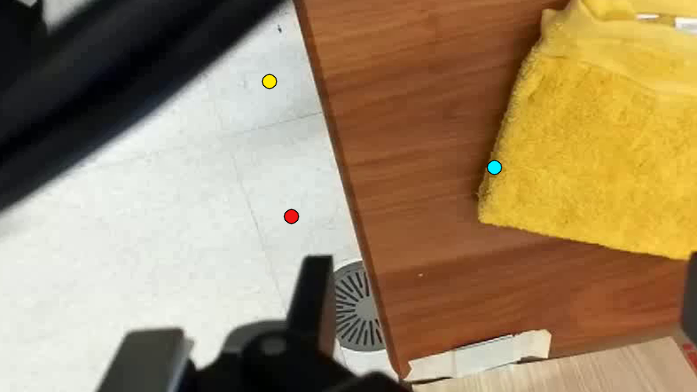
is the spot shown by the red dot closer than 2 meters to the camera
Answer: Yes.
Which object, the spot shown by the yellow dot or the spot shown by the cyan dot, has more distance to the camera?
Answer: The spot shown by the yellow dot.
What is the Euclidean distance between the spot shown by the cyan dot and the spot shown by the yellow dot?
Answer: 0.80 meters.
